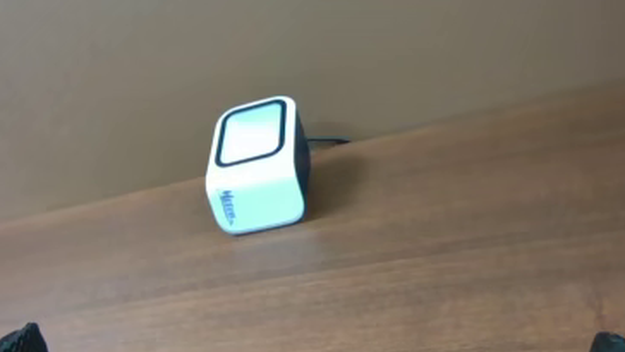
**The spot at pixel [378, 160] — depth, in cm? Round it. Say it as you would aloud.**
fifty-eight centimetres

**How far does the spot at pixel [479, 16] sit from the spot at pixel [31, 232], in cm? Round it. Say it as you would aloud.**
sixty centimetres

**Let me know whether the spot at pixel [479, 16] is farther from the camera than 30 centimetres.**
yes

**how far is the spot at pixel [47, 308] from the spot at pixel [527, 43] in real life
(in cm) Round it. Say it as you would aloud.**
fifty-four centimetres

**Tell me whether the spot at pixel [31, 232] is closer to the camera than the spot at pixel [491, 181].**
no

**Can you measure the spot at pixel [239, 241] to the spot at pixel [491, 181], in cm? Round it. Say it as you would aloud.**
twenty-three centimetres

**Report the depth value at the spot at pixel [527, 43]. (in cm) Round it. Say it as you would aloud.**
fifty-six centimetres

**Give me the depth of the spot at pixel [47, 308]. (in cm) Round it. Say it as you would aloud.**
fifty-three centimetres

